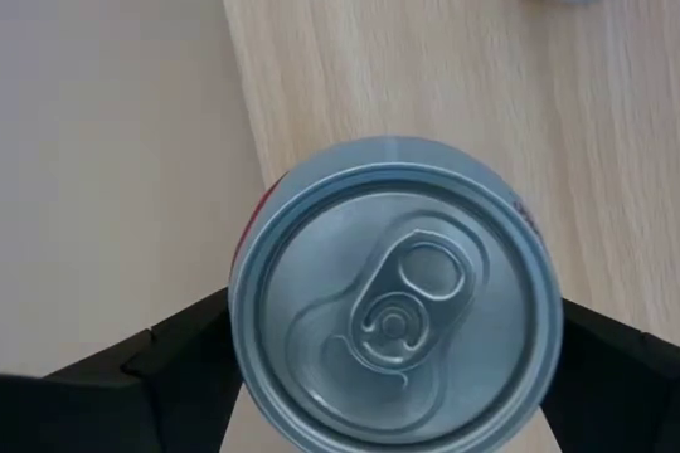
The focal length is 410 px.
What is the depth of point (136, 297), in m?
0.220
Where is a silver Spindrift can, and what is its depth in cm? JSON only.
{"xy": [396, 306], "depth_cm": 6.7}
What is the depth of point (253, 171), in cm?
21.8
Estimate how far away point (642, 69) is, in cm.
16.5
